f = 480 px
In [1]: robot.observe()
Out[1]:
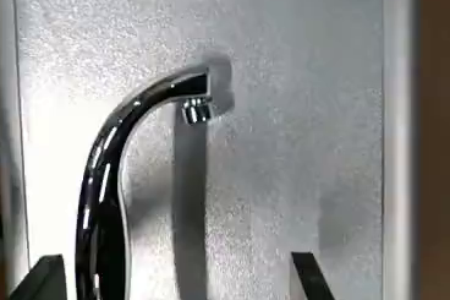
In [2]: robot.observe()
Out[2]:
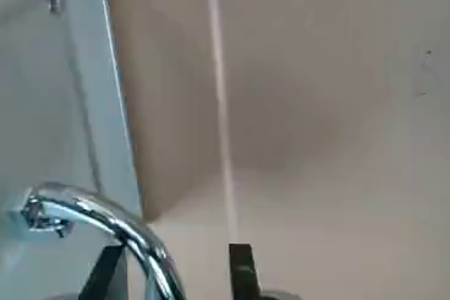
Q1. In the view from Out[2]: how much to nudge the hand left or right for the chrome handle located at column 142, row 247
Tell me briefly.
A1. 0.5 in to the left, more or less.

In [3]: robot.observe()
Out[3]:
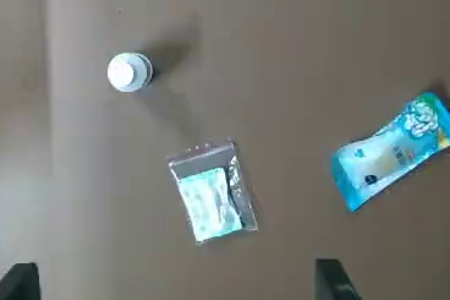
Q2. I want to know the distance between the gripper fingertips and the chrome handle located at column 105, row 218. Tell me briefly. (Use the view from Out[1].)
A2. About 1.2 in.

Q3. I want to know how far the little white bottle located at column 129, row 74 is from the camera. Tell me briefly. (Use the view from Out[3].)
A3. About 20.6 in from the camera.

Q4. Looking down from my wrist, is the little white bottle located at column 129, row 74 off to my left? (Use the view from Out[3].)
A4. yes

